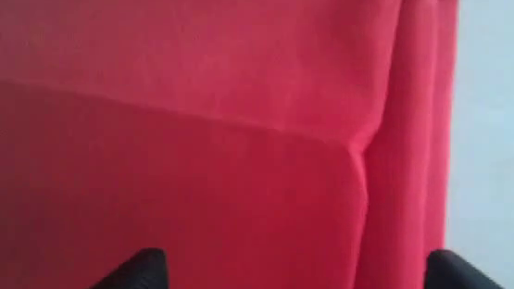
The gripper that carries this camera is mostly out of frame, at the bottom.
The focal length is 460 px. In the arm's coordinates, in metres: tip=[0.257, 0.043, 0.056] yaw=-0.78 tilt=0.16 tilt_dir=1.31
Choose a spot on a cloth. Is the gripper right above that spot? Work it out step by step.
Cloth: at (184, 89)
Going straight down, the gripper lands at: (308, 204)
Error right in the picture ≈ -0.051 m
Error up in the picture ≈ 0.044 m
Picture right, in the arm's axes = (cos(yaw), sin(yaw)) = (cos(-0.78), sin(-0.78)) = (0.711, -0.703)
Picture up, in the arm's axes = (-sin(yaw), cos(yaw)) = (0.703, 0.711)
Move = error right * picture right + error up * picture up = -0.051 * (0.711, -0.703) + 0.044 * (0.703, 0.711) = (-0.005, 0.067) m
Target = tip + move = (0.257, 0.043) + (-0.005, 0.067) = (0.252, 0.110) m
Distance to move = sqrt((-0.005)^2 + 0.067^2) = 0.067 m
Lined up (within 0.02 m)? 0.067 >= 0.02, so no
